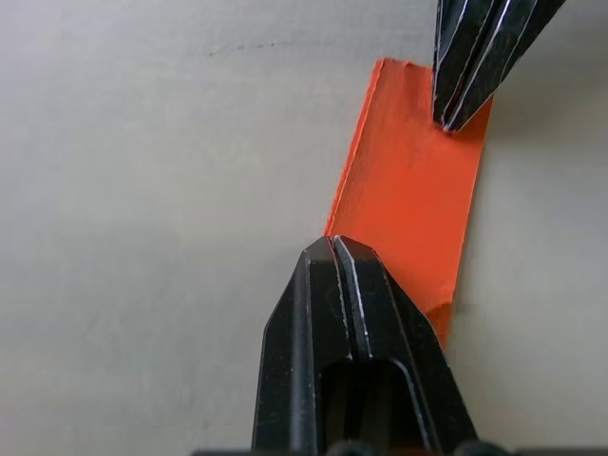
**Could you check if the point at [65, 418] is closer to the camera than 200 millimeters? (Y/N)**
Y.

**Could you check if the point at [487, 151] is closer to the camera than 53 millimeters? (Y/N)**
N.

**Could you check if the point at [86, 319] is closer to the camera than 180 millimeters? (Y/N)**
Y.

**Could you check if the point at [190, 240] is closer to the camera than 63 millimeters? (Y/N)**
N.

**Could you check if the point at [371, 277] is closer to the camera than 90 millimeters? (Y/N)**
Y.

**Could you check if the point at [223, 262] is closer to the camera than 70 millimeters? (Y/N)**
N.

